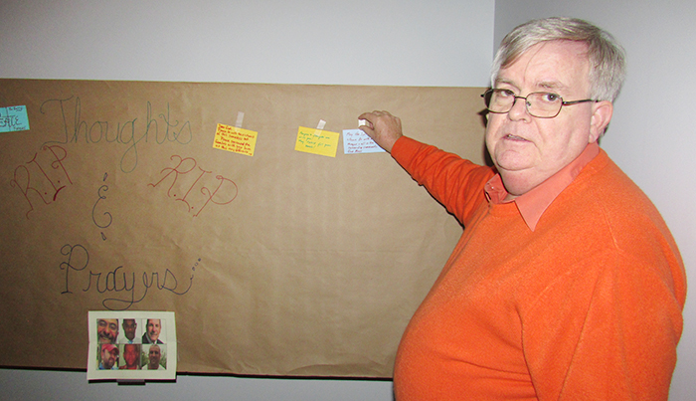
- how big is the eyeglasses lengthwise
Answer in m. Roughly is fine.
- 0.17 metres
- Camera-to-eyeglasses range in m? Roughly is fine.
- 0.59 metres
